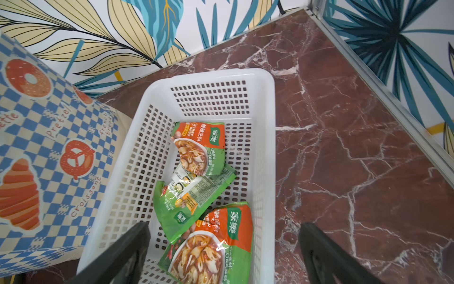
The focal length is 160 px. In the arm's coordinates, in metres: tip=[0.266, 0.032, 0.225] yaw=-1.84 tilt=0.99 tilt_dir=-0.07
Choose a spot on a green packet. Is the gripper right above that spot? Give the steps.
Green packet: at (182, 199)
Where the gripper would land: (254, 232)
Error right in the image ≈ -0.139 m
Error up in the image ≈ 0.051 m
Image right, in the arm's axes = (cos(yaw), sin(yaw)) = (cos(-1.84), sin(-1.84)) = (-0.266, -0.964)
Image up, in the arm's axes = (-sin(yaw), cos(yaw)) = (0.964, -0.266)
Move = error right * image right + error up * image up = -0.139 * (-0.266, -0.964) + 0.051 * (0.964, -0.266) = (0.086, 0.120) m
Target = tip + move = (0.266, 0.032) + (0.086, 0.120) = (0.352, 0.152) m
Distance to move = sqrt(0.086^2 + 0.120^2) = 0.148 m
Lined up (within 0.02 m)? 0.148 >= 0.02, so no
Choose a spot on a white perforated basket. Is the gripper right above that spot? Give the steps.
White perforated basket: at (230, 97)
Where the gripper would land: (254, 232)
Error right in the image ≈ -0.028 m
Error up in the image ≈ 0.233 m
Image right, in the arm's axes = (cos(yaw), sin(yaw)) = (cos(-1.84), sin(-1.84)) = (-0.266, -0.964)
Image up, in the arm's axes = (-sin(yaw), cos(yaw)) = (0.964, -0.266)
Move = error right * image right + error up * image up = -0.028 * (-0.266, -0.964) + 0.233 * (0.964, -0.266) = (0.232, -0.035) m
Target = tip + move = (0.266, 0.032) + (0.232, -0.035) = (0.498, -0.003) m
Distance to move = sqrt(0.232^2 + (-0.035)^2) = 0.235 m
Lined up (within 0.02 m)? 0.235 >= 0.02, so no
